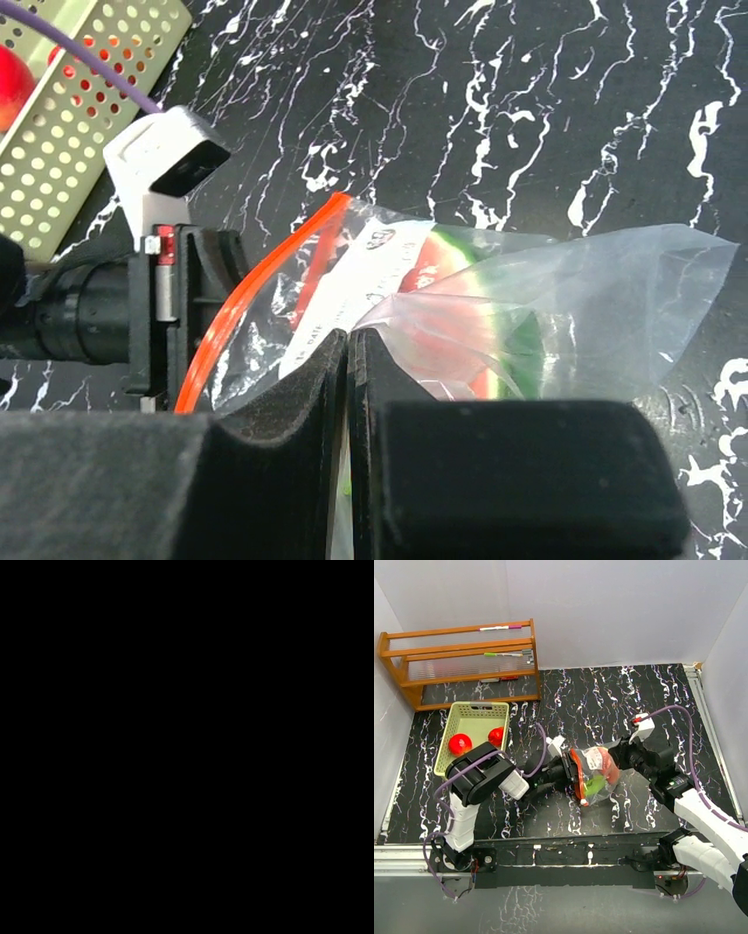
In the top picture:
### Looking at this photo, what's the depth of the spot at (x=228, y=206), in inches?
It's roughly 14.2 in from the lens.

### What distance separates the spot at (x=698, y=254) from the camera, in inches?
I'd estimate 10.1 in.

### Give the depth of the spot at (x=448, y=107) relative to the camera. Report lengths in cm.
It's about 33.0 cm away.

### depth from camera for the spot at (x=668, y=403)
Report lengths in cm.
24.1 cm, roughly.

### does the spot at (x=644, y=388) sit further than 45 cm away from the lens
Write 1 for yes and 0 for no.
0

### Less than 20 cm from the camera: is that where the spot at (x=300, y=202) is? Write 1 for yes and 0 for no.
0

